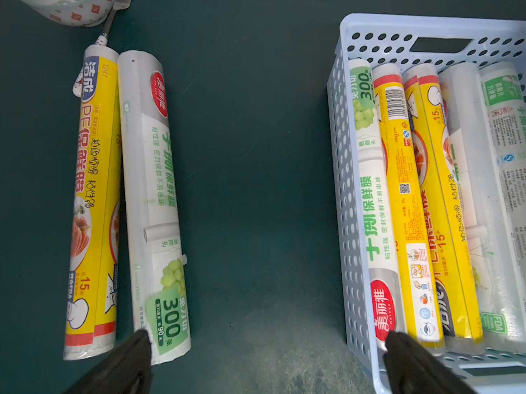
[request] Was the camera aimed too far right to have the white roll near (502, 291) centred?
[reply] No.
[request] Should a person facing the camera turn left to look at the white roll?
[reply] Yes.
